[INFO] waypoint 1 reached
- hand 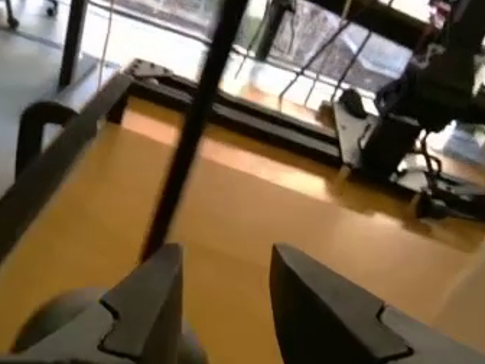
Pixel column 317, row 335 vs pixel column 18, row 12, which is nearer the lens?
Of pixel column 317, row 335 and pixel column 18, row 12, the lower depth value goes to pixel column 317, row 335.

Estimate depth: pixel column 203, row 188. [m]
From the lens, pixel column 203, row 188 is about 0.265m away.

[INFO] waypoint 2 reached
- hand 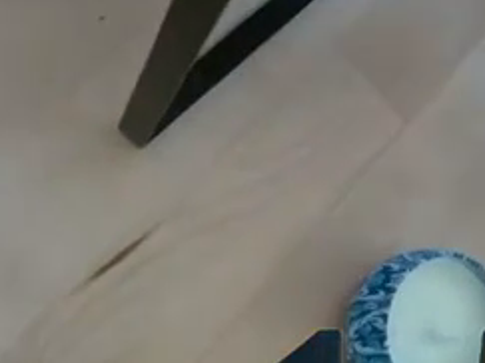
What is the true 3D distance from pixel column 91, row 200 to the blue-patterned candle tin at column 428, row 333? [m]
As the crow flies, pixel column 91, row 200 to the blue-patterned candle tin at column 428, row 333 is 0.124m.

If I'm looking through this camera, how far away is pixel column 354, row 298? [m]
The camera depth at pixel column 354, row 298 is 0.231m.

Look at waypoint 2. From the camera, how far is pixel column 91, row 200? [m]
The z-distance from the camera to pixel column 91, row 200 is 0.223m.

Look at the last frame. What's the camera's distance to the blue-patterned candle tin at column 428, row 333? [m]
The blue-patterned candle tin at column 428, row 333 appears at a camera distance of 0.220m.

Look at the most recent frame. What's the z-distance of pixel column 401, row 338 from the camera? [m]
The distance between the lens and pixel column 401, row 338 is 0.213m.

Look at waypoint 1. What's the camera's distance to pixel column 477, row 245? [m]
The distance from the camera to pixel column 477, row 245 comes out to 0.643m.

